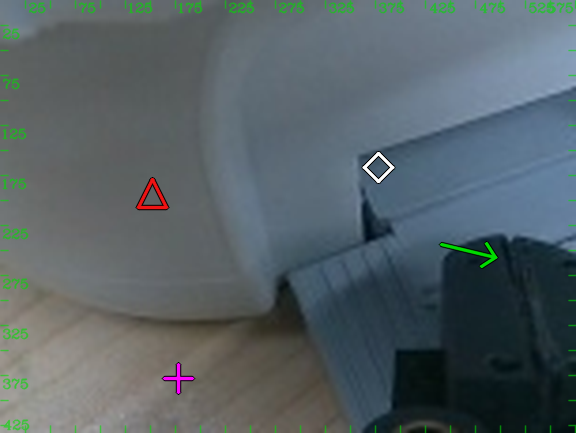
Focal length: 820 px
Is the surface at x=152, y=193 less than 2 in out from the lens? Nope.
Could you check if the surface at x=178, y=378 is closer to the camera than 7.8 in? Yep.
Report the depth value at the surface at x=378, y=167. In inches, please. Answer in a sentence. The surface at x=378, y=167 sits 4.1 in from the camera.
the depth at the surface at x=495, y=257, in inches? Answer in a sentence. The surface at x=495, y=257 has a depth from the camera of 3.7 in.
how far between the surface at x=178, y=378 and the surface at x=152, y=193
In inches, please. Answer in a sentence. The real-world distance between the surface at x=178, y=378 and the surface at x=152, y=193 is approximately 1.7 in.
